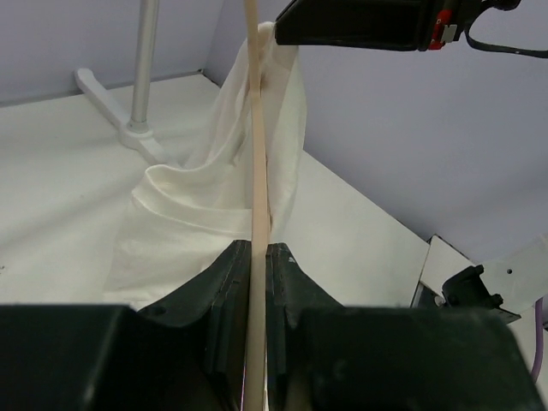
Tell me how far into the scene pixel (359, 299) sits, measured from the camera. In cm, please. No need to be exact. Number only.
54
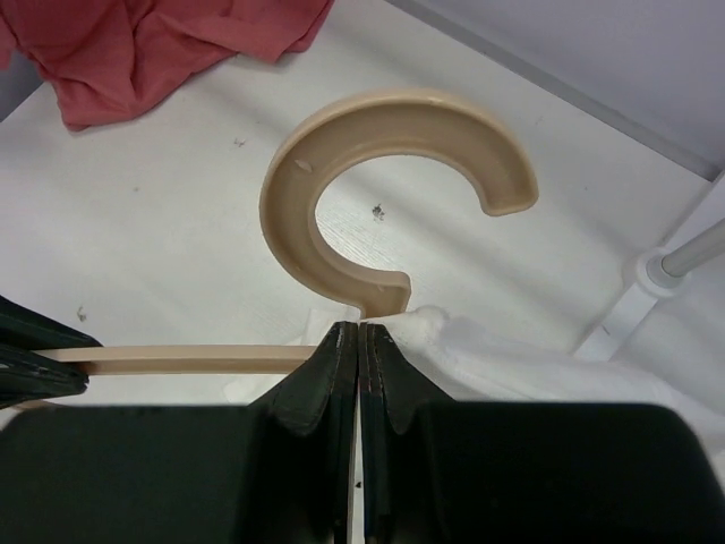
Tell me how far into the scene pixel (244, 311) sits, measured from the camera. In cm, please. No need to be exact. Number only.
50
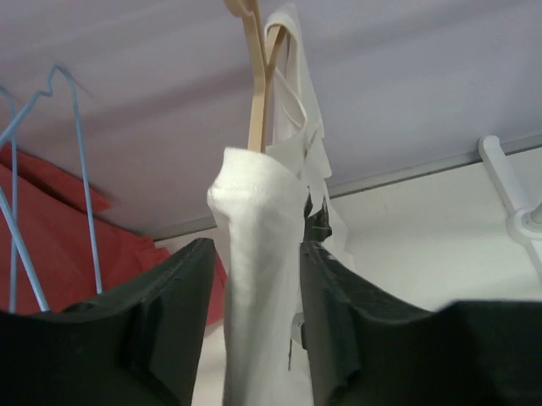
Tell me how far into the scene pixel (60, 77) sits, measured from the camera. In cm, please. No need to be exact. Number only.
37
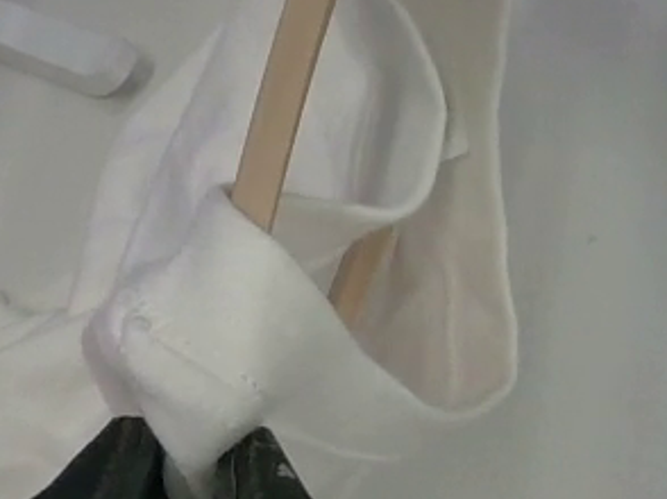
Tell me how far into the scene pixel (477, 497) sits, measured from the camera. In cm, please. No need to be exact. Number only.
45
